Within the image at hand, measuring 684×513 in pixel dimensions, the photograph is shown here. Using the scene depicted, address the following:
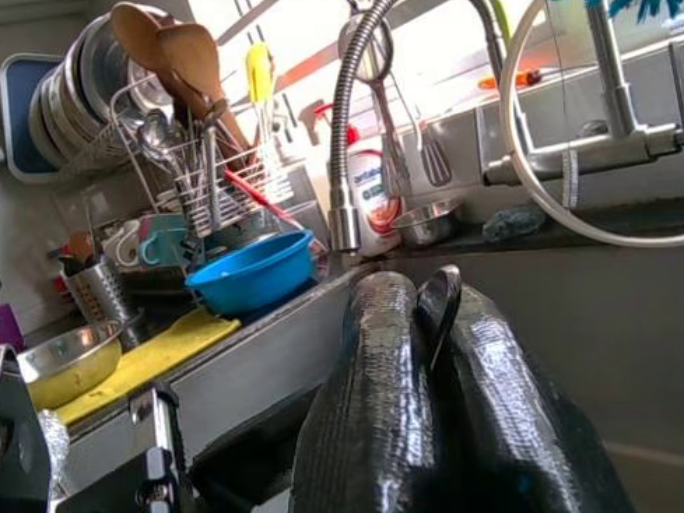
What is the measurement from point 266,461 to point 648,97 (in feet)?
1.393

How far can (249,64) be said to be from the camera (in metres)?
0.786

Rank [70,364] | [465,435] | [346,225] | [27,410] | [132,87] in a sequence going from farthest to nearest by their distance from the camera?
1. [132,87]
2. [70,364]
3. [346,225]
4. [27,410]
5. [465,435]

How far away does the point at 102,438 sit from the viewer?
0.487m

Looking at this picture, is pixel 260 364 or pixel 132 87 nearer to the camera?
pixel 260 364

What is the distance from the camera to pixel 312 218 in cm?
78.9

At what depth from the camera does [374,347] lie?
6.9 cm

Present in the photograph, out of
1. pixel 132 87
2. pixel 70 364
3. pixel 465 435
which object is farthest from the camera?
pixel 132 87

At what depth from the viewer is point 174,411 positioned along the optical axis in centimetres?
16.0

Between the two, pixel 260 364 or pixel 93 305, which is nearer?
pixel 260 364

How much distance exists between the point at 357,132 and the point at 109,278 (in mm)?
432

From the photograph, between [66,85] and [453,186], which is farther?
[66,85]

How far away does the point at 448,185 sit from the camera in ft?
2.118

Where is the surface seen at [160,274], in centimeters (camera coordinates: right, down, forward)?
(-26.7, 2.7, 82.3)

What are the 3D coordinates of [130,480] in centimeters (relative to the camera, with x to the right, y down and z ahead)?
(-4.8, 5.1, 12.7)

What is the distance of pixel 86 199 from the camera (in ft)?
3.849

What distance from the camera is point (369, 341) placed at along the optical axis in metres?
0.070

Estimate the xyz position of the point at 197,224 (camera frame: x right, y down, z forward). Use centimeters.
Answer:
(-19.7, -4.4, 76.4)

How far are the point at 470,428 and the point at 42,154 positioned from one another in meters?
1.132

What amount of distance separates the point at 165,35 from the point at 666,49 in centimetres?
54.1

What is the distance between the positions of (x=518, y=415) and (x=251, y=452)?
0.111m

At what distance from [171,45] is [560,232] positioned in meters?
0.505

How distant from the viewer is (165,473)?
12.7 cm
